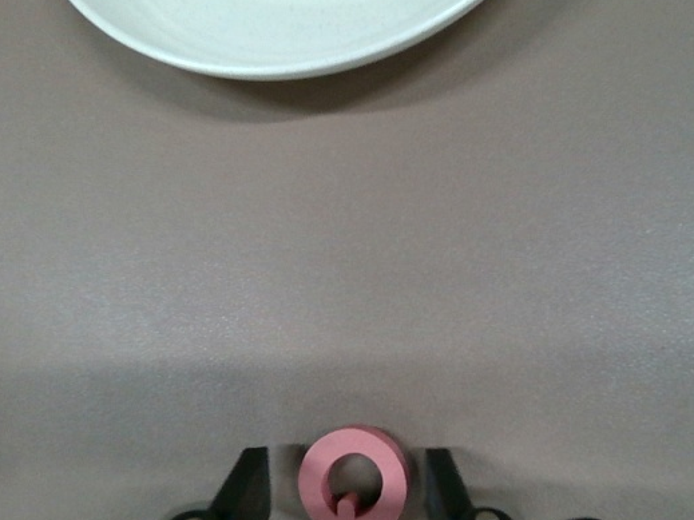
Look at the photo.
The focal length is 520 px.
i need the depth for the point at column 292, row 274 17.4 cm
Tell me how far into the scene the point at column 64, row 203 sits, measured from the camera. 19.9 cm
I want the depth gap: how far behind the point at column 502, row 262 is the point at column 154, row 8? 3.3 cm
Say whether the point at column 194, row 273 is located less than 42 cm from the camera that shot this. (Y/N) Y
